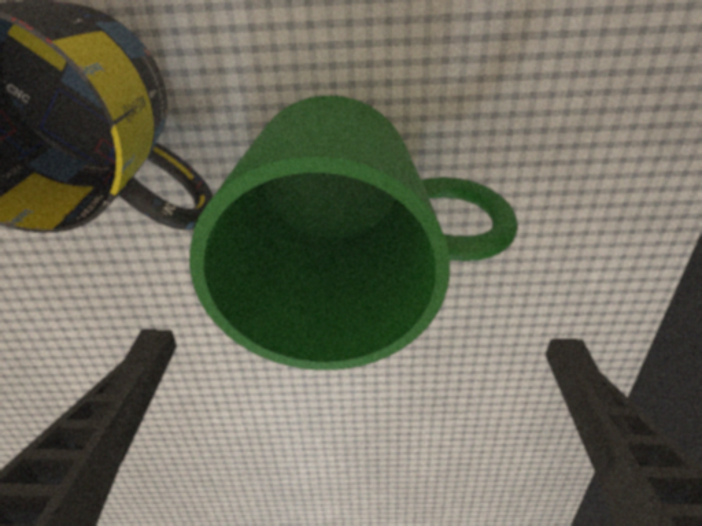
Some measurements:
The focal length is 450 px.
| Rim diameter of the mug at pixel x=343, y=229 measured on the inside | 8.2 cm |
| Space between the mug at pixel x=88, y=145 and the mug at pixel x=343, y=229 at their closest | 0.9 cm |
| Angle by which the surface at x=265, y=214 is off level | 87 deg |
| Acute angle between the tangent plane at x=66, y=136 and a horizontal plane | 0 deg |
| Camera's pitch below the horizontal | 56 deg |
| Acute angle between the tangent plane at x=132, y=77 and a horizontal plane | 86 deg |
